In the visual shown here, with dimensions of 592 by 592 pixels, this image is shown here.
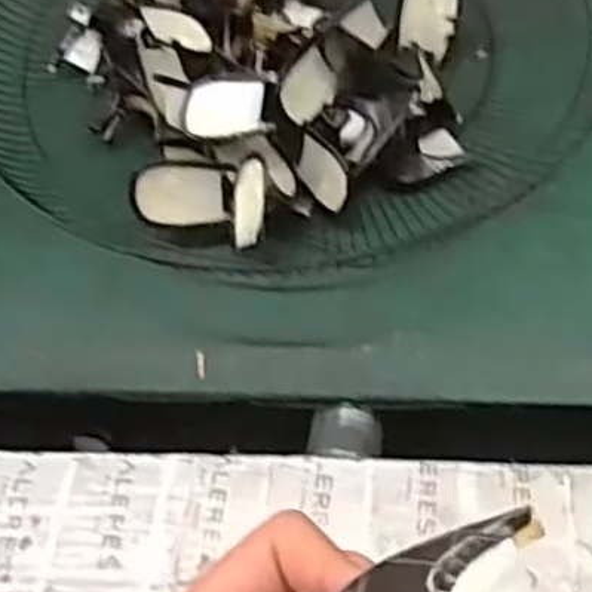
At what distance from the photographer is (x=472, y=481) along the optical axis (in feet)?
1.584

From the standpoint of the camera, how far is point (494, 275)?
568 millimetres

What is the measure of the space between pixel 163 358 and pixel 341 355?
10.8 centimetres

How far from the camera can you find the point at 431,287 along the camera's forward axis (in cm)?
56.9

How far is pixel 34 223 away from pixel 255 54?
18.9 cm

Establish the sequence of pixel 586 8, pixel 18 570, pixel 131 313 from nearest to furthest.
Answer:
1. pixel 18 570
2. pixel 131 313
3. pixel 586 8

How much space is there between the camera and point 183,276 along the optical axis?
22.77 inches

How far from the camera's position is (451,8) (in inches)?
25.33

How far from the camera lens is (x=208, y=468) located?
50.9 cm

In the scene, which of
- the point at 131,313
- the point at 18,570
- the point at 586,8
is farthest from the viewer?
the point at 586,8

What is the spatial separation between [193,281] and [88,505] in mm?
148

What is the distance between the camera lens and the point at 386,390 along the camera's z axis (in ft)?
1.770

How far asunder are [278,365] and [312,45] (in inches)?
9.21

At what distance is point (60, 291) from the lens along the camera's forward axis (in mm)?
593

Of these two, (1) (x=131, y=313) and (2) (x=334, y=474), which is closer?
(2) (x=334, y=474)

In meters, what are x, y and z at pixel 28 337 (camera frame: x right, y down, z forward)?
(-0.164, 0.025, 0.583)

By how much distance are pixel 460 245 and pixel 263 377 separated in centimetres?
15.4

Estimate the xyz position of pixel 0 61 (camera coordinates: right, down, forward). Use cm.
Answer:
(-22.1, -17.8, 70.4)

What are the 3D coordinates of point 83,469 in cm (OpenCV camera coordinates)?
(-11.7, 9.7, 52.4)

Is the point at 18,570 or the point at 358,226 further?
the point at 358,226

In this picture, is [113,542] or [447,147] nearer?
[113,542]

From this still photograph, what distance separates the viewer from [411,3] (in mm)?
642
